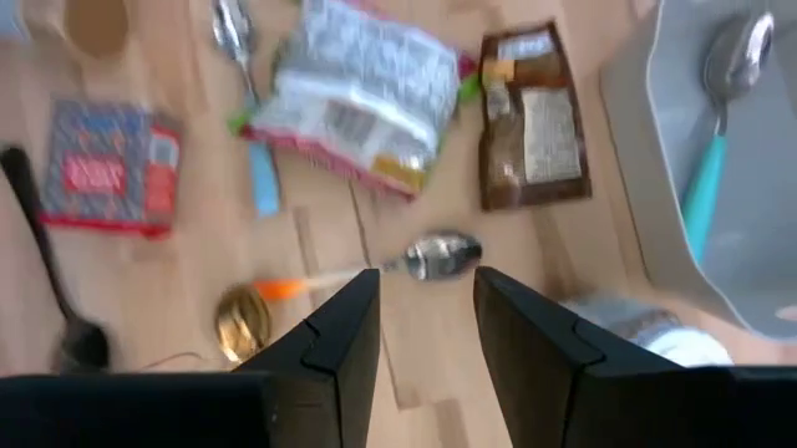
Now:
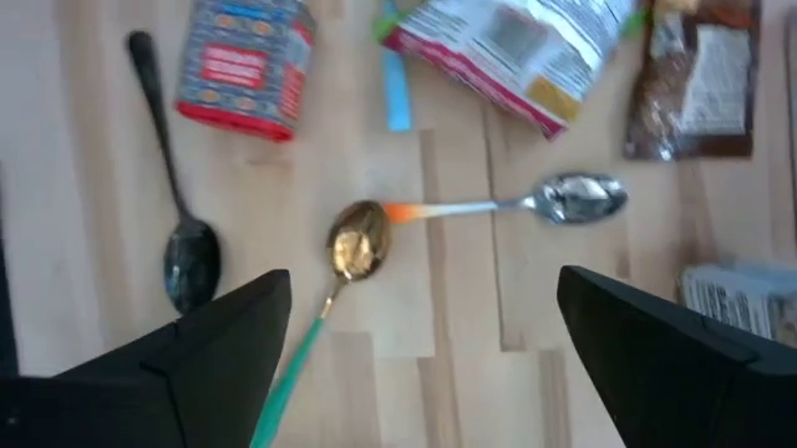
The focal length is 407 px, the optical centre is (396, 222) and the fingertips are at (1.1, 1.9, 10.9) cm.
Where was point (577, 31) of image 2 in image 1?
[401, 113]
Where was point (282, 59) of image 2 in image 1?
[141, 164]
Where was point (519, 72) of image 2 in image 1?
[361, 153]
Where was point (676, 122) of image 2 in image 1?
[521, 173]
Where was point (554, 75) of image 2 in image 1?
[392, 151]
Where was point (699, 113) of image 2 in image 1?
[538, 164]
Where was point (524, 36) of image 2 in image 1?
[357, 122]
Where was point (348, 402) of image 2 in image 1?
out of view
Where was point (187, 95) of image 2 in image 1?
[54, 208]
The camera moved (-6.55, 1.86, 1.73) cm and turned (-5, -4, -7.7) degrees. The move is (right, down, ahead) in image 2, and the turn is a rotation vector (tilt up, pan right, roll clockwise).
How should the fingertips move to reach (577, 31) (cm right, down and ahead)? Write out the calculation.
In image 1: (401, 113)
Lens distortion: small
With the camera's turn undone = (401, 113) rotated by (5, 4, 7.7) degrees = (447, 77)
Shift in x = 447 − 577 = -130 px
Pixels from centre = 447 − 396 = 51 px
Depth = (focal length × move right − pixels from centre × move ahead) ÷ shift = (407 × (-6.55) − 51 × 1.73) ÷ (-130) = (-2665.85 − 88.23) ÷ (-130) = -2754.08 ÷ (-130) = 21.2 cm
Right of the camera ≈ 9.5 cm
Down from the camera ≈ -10.1 cm
Offset = (right, down, depth) − fingertips = (9.5, -10.1, 21.2) − (1.1, 1.9, 10.9) = (8.4, -12.0, 10.3) cm
Would the fingertips close on that exact spot? no
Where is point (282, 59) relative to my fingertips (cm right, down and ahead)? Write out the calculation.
In image 1: (141, 164)
Lens distortion: small
With the camera's turn undone = (141, 164) rotated by (5, 4, 7.7) degrees = (186, 99)
Shift in x = 186 − 282 = -96 px
Pixels from centre = 186 − 396 = -210 px
Depth = (focal length × move right − pixels from centre × move ahead) ÷ shift = (407 × (-6.55) − (-210) × 1.73) ÷ (-96) = (-2665.85 − (-363.3)) ÷ (-96) = -2302.55 ÷ (-96) = 24.0 cm
Right of the camera ≈ -6.8 cm
Down from the camera ≈ -9.8 cm
Offset = (right, down, depth) − fingertips = (-6.8, -9.8, 24.0) − (1.1, 1.9, 10.9) = (-7.9, -11.7, 13.1) cm
Would the fingertips close on that exact spot? no
